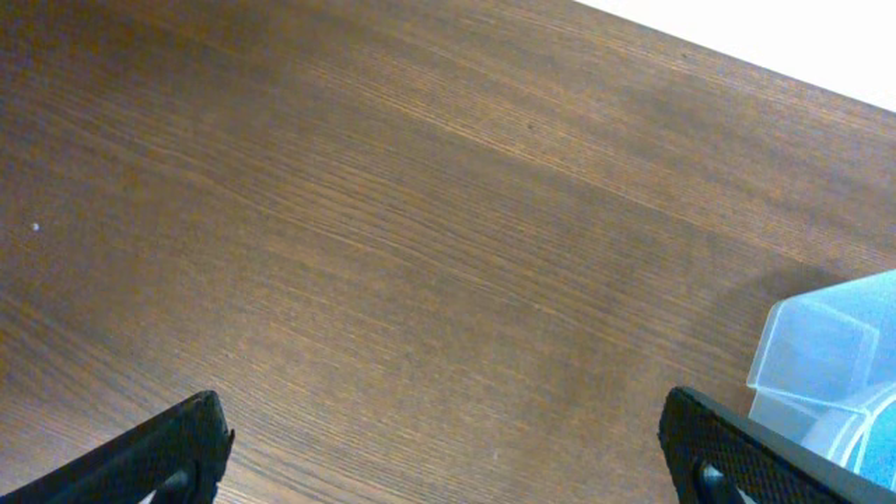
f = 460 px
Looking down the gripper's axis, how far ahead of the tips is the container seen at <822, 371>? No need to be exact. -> about 0.17 metres
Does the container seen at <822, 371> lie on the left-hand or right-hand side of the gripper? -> right
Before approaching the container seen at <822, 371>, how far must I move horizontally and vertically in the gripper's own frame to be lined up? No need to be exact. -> right 0.25 metres and down 0.13 metres
